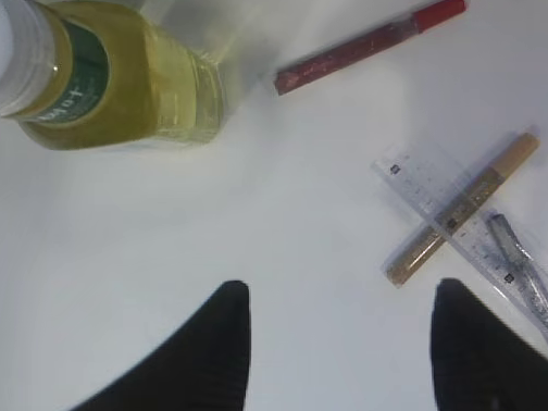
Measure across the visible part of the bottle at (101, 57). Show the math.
True size ≈ 6.0 cm
Opposite edges: (84, 147), (111, 5)
Apparent size = sqrt((111 - 84)^2 + (147 - 5)^2) = 145 px
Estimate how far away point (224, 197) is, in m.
0.35
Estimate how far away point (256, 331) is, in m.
0.36
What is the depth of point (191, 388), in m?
0.08
